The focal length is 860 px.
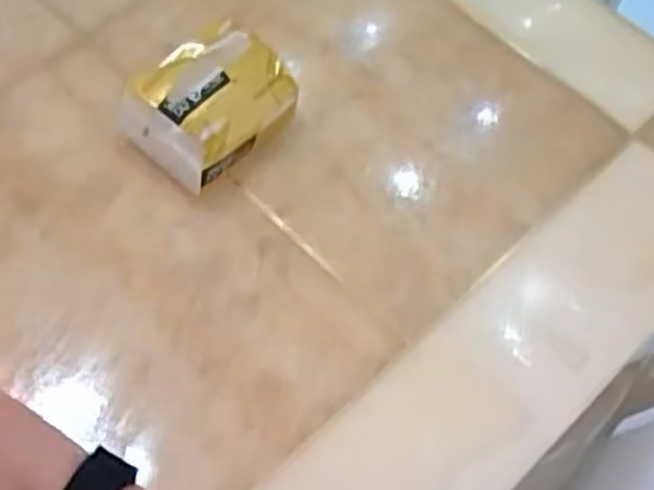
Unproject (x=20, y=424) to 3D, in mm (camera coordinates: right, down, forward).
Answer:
(-129, 76, 350)

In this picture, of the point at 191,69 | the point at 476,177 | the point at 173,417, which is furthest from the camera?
the point at 476,177

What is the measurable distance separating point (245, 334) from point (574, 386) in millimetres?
251

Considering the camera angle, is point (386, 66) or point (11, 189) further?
point (386, 66)

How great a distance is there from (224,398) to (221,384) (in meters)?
0.011

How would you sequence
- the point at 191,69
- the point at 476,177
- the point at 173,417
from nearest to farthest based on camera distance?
the point at 173,417
the point at 191,69
the point at 476,177

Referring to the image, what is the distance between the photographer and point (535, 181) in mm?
779

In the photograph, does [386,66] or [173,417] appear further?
[386,66]

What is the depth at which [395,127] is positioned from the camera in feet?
2.548

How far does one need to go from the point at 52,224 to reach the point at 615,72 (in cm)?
56.4

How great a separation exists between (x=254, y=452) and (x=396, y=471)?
0.111 metres

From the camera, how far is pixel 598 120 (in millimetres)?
836

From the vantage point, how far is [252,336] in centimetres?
64.2

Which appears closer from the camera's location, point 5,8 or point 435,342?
point 435,342

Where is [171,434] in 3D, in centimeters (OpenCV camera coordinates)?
(-11.3, 13.8, 61.4)

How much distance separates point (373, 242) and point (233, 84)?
0.565ft

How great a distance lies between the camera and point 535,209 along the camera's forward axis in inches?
30.17

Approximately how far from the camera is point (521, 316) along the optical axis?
27.62 inches

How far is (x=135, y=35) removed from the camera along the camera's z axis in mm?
795

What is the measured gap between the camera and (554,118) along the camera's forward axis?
828mm

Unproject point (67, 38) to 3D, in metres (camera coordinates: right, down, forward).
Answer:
(-0.237, -0.188, 0.774)

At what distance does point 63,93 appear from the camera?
74.2 centimetres

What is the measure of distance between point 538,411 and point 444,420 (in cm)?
6.8
